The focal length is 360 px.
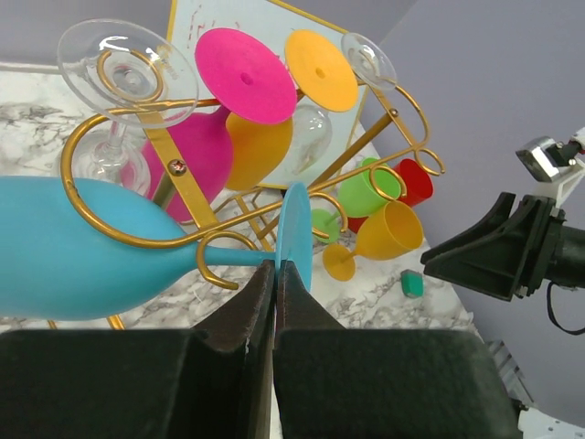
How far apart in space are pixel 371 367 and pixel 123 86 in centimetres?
20.1

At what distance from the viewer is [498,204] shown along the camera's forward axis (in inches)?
14.02

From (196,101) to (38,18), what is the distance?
462mm

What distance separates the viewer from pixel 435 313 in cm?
75.0

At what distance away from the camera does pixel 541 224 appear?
0.32 m

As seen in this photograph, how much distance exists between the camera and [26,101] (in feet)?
1.67

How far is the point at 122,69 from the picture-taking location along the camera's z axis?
0.19 metres

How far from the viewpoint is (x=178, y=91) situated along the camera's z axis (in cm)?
20.3

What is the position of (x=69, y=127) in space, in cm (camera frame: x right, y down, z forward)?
(-33.5, -14.2, 52.3)

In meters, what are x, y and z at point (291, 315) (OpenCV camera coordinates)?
(-0.001, 0.022, 0.087)

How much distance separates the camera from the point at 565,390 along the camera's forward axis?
74.2cm

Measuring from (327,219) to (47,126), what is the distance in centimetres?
46.9

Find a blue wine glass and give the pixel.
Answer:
(82, 247)

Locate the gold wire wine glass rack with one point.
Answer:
(175, 164)

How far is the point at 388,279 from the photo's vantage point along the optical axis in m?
0.72

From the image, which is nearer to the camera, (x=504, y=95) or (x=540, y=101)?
(x=540, y=101)

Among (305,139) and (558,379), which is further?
(558,379)

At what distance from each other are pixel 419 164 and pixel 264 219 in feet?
1.14

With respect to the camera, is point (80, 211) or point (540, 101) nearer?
point (80, 211)
